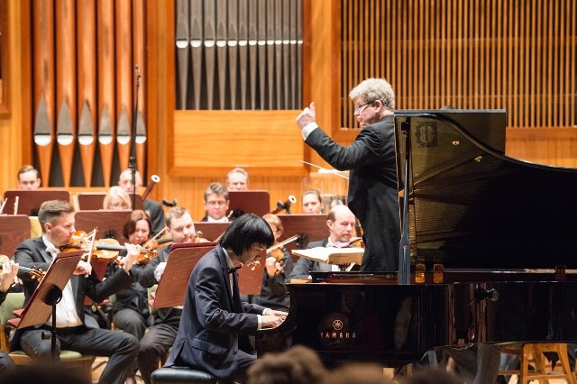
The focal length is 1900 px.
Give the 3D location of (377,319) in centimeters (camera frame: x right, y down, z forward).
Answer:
(33, 47, 698)

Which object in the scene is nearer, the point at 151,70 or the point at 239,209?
the point at 239,209

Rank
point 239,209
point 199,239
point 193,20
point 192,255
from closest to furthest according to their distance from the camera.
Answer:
1. point 192,255
2. point 199,239
3. point 239,209
4. point 193,20

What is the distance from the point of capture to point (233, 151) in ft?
58.5

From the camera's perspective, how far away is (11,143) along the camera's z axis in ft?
58.0

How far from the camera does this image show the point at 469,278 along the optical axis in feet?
27.3

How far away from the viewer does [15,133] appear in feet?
58.0

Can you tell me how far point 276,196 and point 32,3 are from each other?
115 inches

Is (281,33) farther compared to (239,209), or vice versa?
(281,33)

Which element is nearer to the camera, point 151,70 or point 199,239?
point 199,239

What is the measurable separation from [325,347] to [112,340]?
3.20 metres

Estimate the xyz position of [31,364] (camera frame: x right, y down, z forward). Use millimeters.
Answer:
(-377, 253, 2785)

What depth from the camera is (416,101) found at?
17719 mm

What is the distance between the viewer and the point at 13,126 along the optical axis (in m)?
17.7

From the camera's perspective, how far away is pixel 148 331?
1154cm

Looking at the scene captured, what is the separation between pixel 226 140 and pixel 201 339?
10213 millimetres

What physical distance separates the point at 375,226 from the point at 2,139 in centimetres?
965

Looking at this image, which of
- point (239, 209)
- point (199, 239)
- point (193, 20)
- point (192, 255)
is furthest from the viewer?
point (193, 20)

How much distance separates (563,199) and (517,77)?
9884 mm

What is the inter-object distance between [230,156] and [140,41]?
1363 mm

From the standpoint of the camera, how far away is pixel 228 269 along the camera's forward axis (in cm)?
787

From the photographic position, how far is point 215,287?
301 inches

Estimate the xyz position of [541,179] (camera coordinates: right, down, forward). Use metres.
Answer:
(1.02, -0.05, 7.70)
